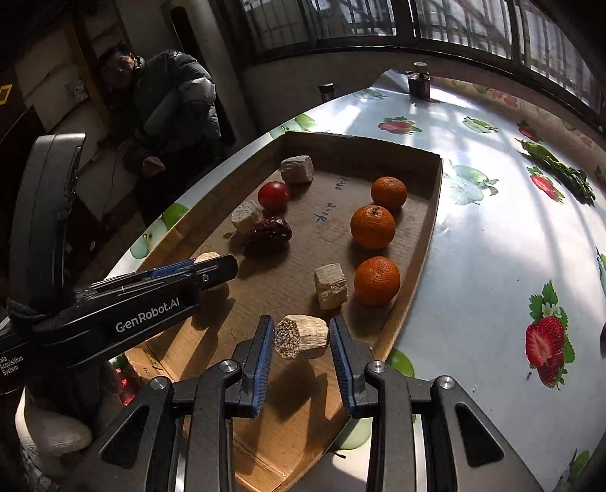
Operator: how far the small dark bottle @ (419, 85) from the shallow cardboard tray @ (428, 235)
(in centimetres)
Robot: 51.4 cm
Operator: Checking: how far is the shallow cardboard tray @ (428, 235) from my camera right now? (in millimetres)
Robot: About 141 mm from the camera.
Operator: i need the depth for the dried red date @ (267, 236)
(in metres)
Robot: Estimated at 0.181 m.
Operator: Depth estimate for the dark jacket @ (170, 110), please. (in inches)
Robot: Roughly 26.5 in.
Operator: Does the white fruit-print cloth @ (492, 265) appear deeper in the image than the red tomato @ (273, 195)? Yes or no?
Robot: No
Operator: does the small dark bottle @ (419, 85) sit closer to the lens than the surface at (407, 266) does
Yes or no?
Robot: No
